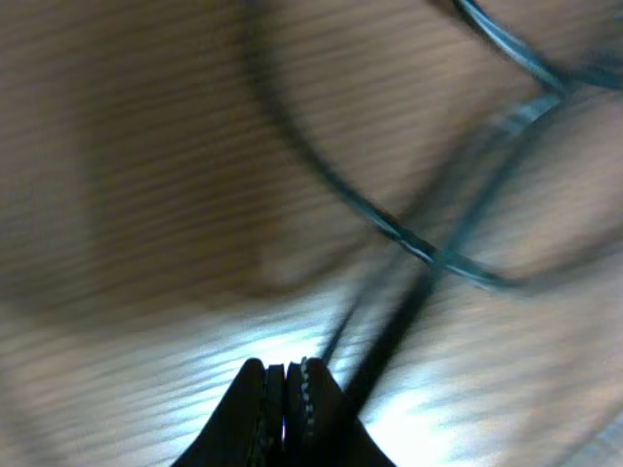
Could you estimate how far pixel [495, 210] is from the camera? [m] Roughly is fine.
Approximately 0.14 m
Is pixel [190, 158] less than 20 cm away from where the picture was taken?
Yes
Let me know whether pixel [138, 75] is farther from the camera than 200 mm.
No
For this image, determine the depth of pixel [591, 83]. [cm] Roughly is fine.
Approximately 14 cm
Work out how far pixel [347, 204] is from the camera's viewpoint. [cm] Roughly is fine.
Approximately 13 cm
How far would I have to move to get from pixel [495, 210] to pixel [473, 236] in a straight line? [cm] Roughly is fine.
Approximately 1 cm
